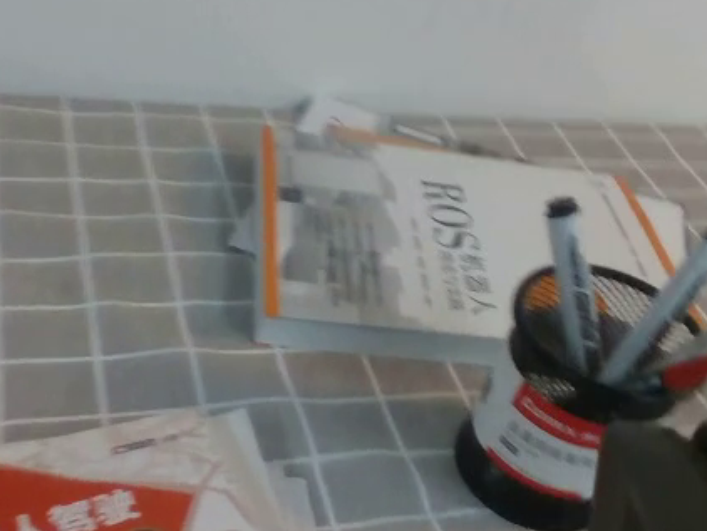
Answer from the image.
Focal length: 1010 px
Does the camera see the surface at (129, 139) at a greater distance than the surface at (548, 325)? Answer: Yes.
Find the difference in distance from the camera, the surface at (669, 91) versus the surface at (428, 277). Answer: Roughly 26.9 centimetres.
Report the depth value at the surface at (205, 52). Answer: Roughly 69.6 centimetres.
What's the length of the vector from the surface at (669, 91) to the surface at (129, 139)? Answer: Roughly 44.6 centimetres.
